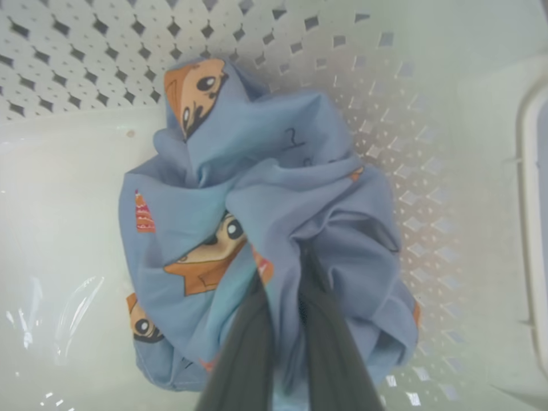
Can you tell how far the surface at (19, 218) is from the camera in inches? 5.7 in
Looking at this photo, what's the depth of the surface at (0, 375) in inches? 5.8 in
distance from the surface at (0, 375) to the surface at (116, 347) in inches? 2.2 in
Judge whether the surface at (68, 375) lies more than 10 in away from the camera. no
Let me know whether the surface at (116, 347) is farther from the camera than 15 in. no
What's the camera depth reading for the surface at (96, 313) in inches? 6.3 in
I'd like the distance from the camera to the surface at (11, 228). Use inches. 5.7 in
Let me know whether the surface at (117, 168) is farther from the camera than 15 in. no
